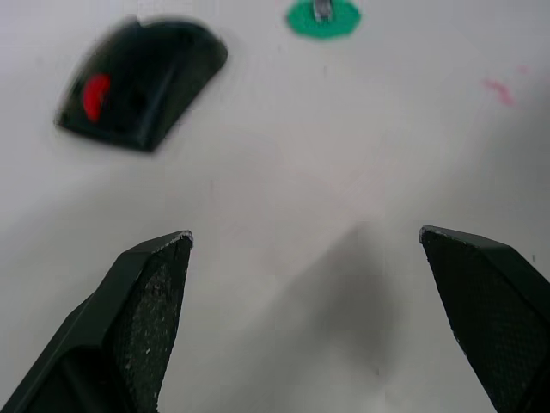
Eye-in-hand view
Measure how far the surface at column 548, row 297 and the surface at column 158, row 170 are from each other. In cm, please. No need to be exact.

As the crow flies, the surface at column 548, row 297 to the surface at column 158, row 170 is 15 cm.

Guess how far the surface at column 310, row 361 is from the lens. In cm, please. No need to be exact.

Measured from the camera, the surface at column 310, row 361 is 11 cm away.

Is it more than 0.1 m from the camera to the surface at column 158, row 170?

yep

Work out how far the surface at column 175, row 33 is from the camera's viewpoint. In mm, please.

The surface at column 175, row 33 appears at a camera distance of 178 mm.

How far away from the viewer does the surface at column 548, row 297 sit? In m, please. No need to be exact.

The camera is separated from the surface at column 548, row 297 by 0.06 m.

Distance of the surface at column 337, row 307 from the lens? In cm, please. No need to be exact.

The surface at column 337, row 307 lies at roughly 12 cm from the camera.

